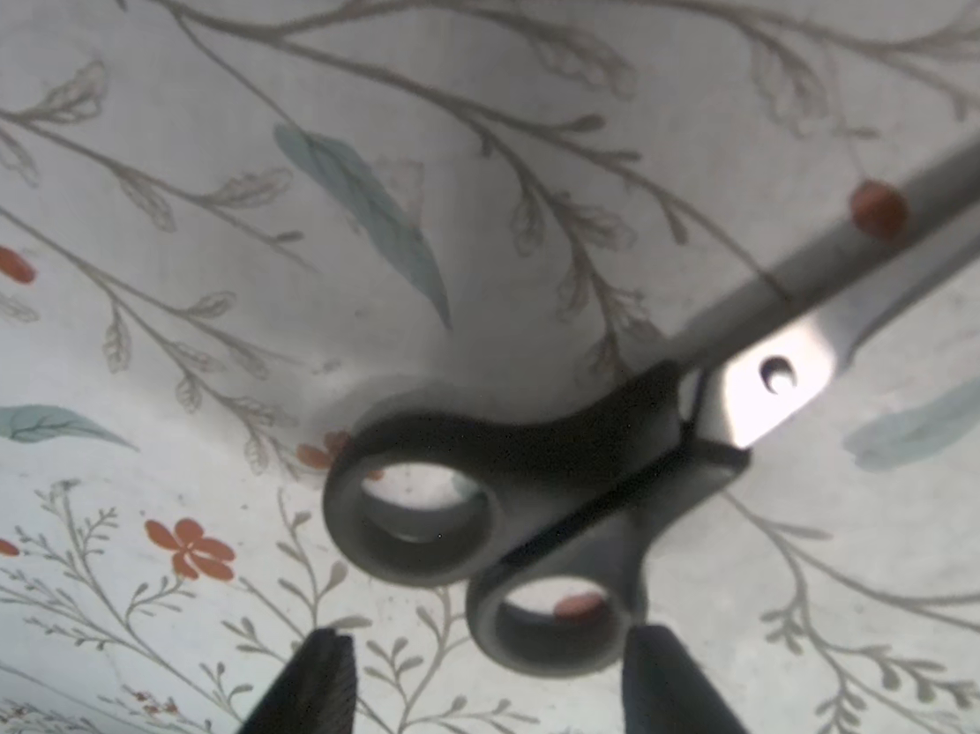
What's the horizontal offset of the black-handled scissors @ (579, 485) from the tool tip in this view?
0.6 inches right
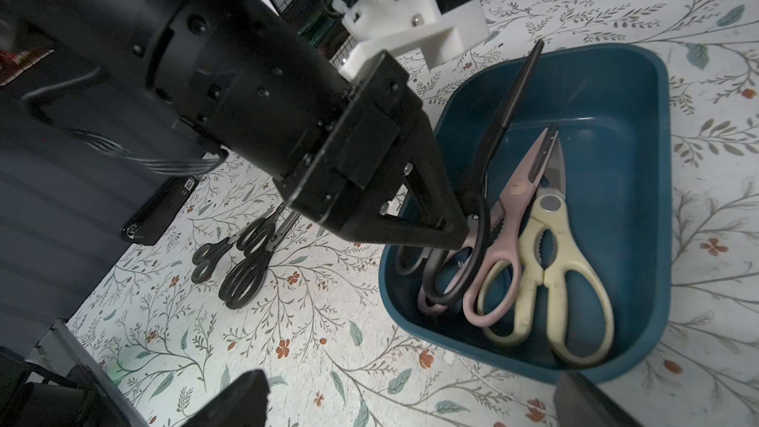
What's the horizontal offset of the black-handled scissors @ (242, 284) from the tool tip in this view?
8.5 inches left
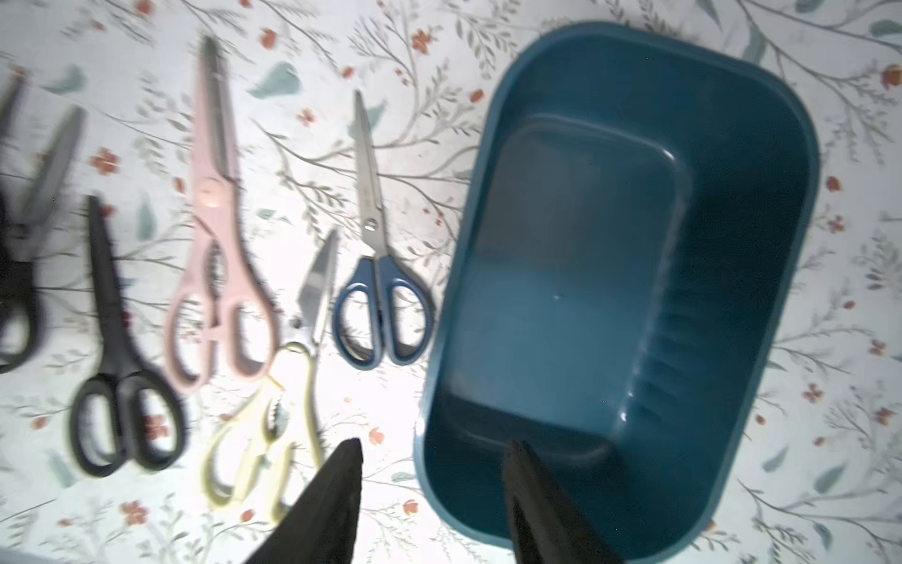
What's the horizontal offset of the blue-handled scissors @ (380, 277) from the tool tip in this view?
1.6 inches left
